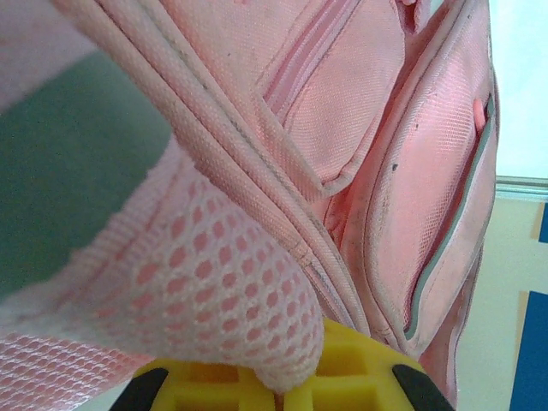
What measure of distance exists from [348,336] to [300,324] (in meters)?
0.019

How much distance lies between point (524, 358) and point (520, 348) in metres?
0.016

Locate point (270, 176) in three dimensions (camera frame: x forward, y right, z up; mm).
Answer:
(91, -1, 7)

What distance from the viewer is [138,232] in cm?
4.8

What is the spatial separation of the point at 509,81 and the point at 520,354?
497 millimetres

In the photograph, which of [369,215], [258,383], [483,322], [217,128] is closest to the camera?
[258,383]

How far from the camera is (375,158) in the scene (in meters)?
0.157

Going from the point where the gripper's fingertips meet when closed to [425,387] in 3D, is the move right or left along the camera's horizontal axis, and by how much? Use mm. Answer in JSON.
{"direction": "right", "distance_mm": 24}

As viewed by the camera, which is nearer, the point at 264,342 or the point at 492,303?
the point at 264,342

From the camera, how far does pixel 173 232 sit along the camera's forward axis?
0.166 ft

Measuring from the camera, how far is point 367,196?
0.506 feet

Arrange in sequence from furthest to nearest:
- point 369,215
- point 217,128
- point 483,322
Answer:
point 483,322 > point 369,215 > point 217,128

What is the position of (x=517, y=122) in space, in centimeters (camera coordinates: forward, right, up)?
(64.5, 47.0, 15.8)

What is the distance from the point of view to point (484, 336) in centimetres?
66.1

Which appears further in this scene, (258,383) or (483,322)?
(483,322)

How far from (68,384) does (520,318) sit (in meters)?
0.791

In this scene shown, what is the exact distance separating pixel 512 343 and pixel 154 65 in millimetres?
799

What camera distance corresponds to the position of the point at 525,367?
61.0 centimetres

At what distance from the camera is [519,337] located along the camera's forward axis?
25.04 inches

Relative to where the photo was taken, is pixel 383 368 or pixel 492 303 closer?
pixel 383 368

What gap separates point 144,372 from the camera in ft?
0.203

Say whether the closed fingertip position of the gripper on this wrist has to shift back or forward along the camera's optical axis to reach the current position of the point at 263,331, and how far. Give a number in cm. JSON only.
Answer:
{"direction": "back", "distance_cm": 3.5}

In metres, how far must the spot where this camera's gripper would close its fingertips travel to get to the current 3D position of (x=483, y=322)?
0.745

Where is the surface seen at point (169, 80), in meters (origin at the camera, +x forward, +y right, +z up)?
(0.070, -0.022, 0.026)

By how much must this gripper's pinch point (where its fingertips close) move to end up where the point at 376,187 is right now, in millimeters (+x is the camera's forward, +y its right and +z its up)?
(61, 45, 42)

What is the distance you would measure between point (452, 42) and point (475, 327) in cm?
67.3

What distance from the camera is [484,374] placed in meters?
0.631
